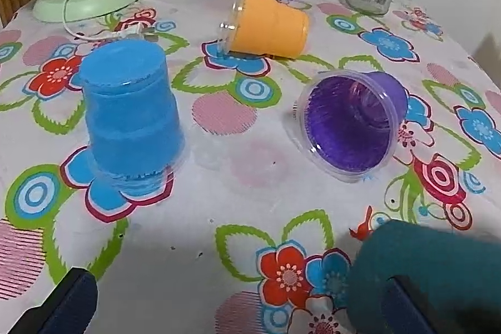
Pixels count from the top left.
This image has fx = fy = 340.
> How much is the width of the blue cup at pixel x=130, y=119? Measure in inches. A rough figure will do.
2 in
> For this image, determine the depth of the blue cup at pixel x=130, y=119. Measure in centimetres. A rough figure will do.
19 cm
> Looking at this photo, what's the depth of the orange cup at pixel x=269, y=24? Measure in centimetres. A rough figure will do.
30 cm
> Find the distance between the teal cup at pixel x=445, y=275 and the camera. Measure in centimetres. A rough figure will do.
12 cm
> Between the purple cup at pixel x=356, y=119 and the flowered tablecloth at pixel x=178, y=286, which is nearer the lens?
the flowered tablecloth
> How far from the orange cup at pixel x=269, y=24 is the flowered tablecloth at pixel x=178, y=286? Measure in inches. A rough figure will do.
10 in
